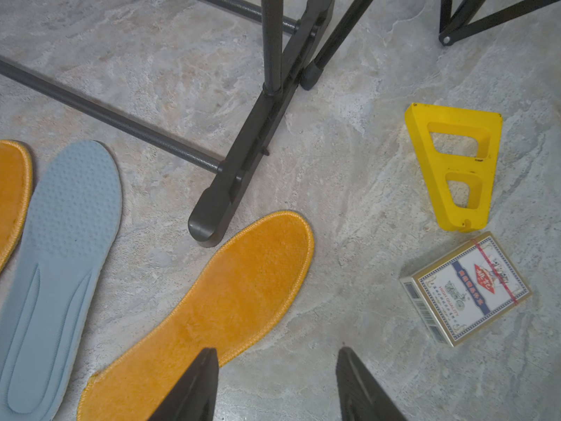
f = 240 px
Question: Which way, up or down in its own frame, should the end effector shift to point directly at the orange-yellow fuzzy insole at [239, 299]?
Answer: down

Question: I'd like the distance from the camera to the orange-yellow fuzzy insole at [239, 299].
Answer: approximately 210 mm

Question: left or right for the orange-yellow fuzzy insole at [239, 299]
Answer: left

